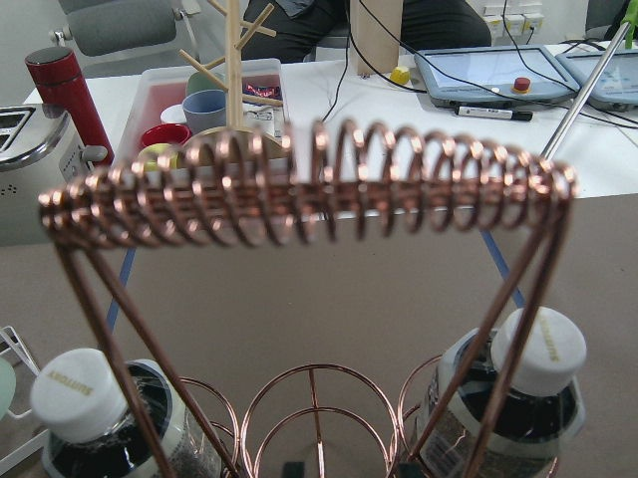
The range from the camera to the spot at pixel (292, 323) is 443 millimetres.
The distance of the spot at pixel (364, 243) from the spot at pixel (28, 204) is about 401 millimetres.
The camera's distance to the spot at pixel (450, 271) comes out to 484 millimetres.
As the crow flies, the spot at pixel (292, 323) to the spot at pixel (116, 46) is 1924 millimetres.
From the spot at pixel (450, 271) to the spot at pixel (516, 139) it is 477 millimetres.
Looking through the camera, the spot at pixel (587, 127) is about 864 millimetres away.
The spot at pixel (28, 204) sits 551 millimetres from the camera.
